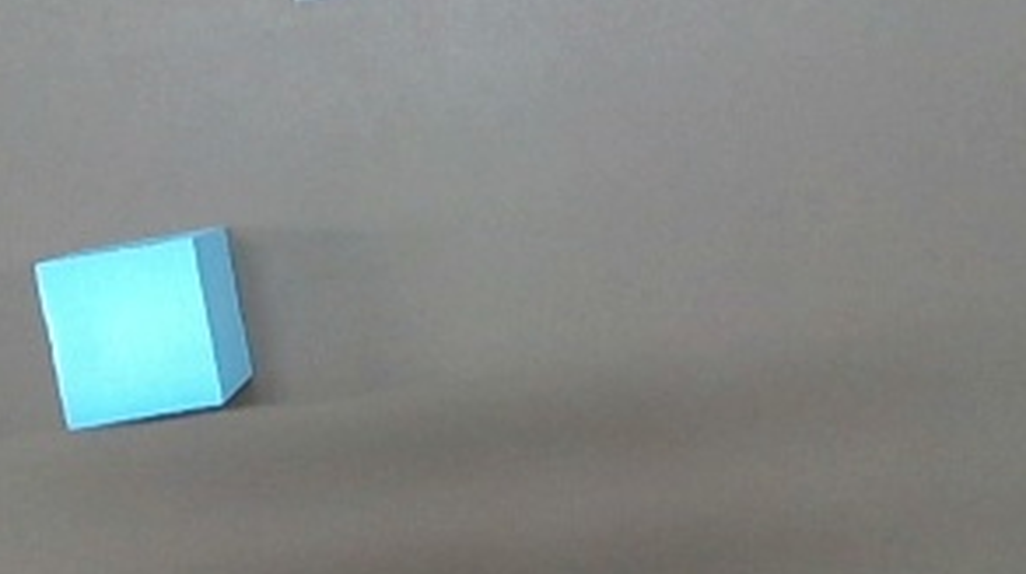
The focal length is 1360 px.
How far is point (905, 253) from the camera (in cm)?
52.7
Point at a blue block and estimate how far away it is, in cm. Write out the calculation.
Pixel: (141, 320)
Endpoints: (130, 246), (161, 415)
Size in pixels = √((161 − 130)² + (415 − 246)²) = 172 px
True size ≈ 6.1 cm
Depth = focal length × true size / size in pixels = 1360 × 6.1 / 172 = 48.2 cm
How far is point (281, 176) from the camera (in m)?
0.536
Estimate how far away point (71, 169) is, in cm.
53.9
